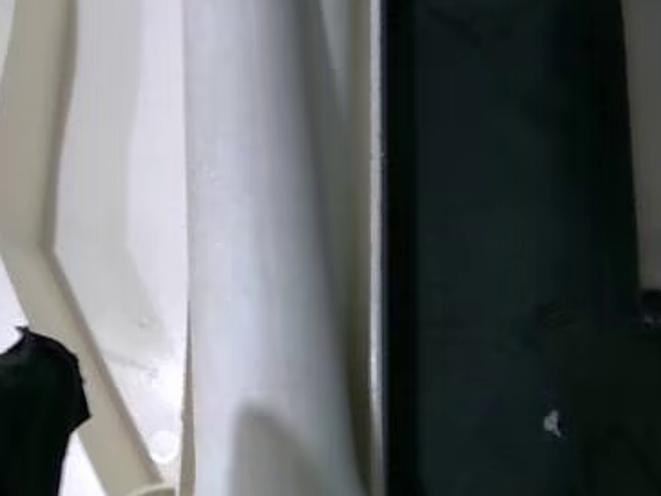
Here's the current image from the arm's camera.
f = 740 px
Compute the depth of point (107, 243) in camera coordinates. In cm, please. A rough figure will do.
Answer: approx. 21cm
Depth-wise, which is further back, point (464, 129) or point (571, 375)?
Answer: point (464, 129)
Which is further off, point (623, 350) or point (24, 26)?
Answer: point (24, 26)
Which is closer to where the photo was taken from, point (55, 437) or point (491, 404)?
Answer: point (55, 437)
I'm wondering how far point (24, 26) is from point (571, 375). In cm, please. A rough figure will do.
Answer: approx. 20cm
